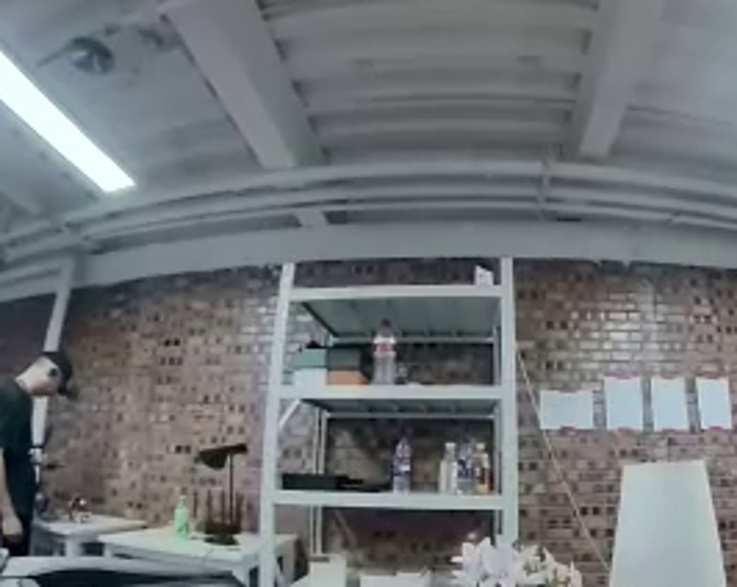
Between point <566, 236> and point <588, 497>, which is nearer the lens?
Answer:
Point <588, 497>
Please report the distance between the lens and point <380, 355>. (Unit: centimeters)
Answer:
177 centimetres
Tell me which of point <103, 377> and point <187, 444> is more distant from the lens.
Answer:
Point <103, 377>
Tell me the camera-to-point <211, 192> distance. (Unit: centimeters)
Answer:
247 centimetres
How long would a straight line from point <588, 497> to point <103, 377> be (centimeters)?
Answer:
316 centimetres
